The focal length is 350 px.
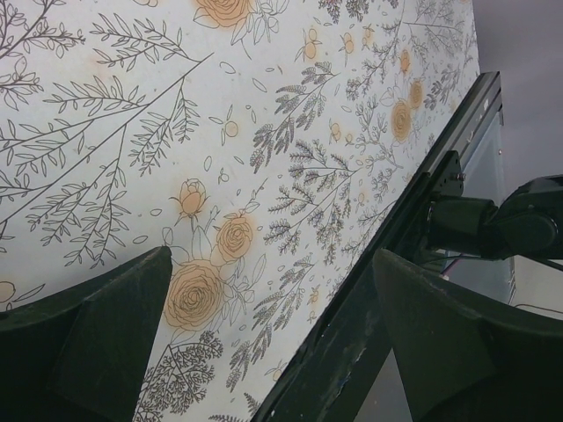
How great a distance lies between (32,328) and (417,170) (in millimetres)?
376

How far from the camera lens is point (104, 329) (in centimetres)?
9.3

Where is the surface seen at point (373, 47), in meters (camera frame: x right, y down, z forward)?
(0.084, -0.142, 0.290)

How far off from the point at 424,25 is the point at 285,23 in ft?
0.681

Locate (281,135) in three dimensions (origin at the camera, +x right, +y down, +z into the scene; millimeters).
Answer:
(4, -52, 228)

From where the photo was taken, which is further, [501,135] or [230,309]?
[501,135]

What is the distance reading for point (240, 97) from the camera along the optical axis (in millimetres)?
202

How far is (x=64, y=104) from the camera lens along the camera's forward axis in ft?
0.462

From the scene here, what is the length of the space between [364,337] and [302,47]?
0.265 metres

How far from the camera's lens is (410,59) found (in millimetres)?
336

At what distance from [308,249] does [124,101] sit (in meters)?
0.161

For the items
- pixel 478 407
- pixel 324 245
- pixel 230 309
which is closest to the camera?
pixel 478 407

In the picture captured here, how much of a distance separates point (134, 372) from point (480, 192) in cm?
57.5

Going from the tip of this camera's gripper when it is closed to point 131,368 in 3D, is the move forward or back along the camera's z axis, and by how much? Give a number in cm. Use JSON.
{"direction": "back", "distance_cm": 4.0}

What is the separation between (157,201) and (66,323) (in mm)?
103

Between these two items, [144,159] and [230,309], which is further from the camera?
[230,309]

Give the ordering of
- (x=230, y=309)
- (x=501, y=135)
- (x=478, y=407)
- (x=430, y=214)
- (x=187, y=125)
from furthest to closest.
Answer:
(x=501, y=135)
(x=430, y=214)
(x=230, y=309)
(x=187, y=125)
(x=478, y=407)

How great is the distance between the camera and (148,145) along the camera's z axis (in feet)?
0.549

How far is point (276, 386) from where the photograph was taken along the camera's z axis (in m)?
0.260

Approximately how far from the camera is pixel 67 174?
0.145 m

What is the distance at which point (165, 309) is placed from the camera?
184mm

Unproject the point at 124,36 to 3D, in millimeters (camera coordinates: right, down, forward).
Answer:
(-68, -80, 154)

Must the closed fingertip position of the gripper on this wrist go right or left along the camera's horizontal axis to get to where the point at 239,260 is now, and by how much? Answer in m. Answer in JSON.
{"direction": "left", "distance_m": 0.020}

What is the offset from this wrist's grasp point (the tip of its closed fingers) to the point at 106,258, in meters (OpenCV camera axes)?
(-0.077, 0.003, 0.010)

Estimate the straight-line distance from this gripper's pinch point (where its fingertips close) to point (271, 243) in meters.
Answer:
0.084

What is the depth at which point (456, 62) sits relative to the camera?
41.5 centimetres

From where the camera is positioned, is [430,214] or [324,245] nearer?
[324,245]
